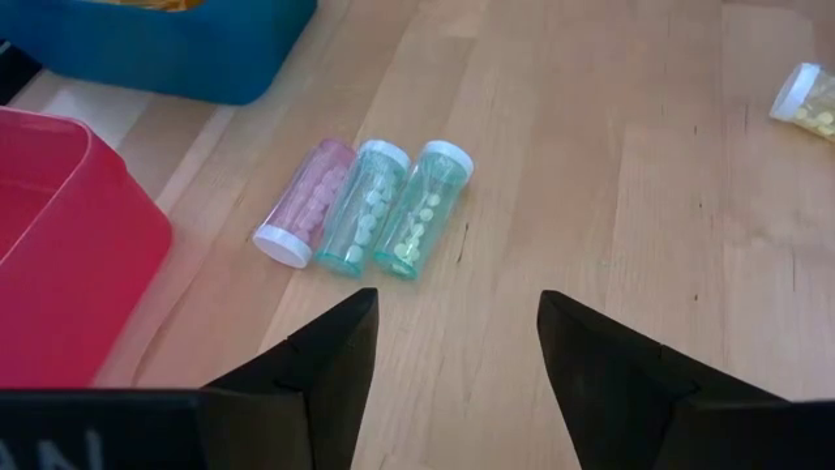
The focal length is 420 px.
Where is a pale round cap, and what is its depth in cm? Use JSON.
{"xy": [279, 243], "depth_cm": 18.6}
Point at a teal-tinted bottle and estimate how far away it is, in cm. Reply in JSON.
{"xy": [441, 171], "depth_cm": 19.9}
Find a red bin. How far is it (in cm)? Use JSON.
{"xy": [85, 227], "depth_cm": 16.4}
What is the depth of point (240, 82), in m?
0.244
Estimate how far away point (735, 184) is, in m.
0.206
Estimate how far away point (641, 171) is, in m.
0.214
